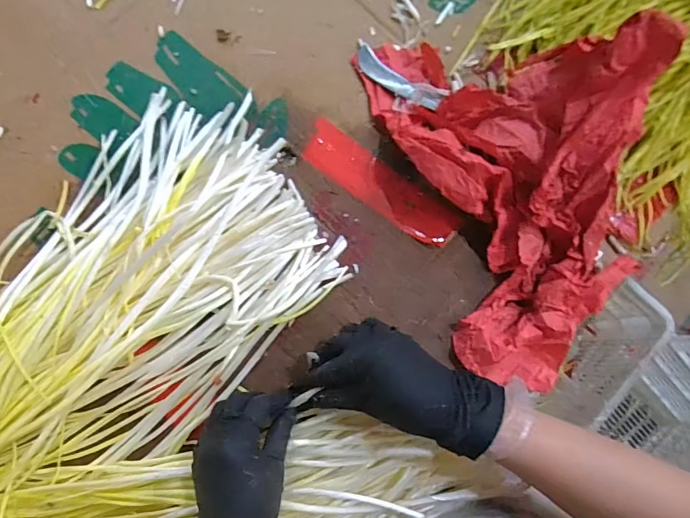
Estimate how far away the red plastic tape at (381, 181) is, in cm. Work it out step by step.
Opposite edges: (310, 137), (451, 238)
Physical size ≈ 16.7 cm
Apparent size = √((451 − 310)² + (238 − 137)²) = 173 px
Focal length ≈ 430 px
Depth = focal length × physical size ÷ apparent size = 430 × 16.7 ÷ 173 = 41.5 cm
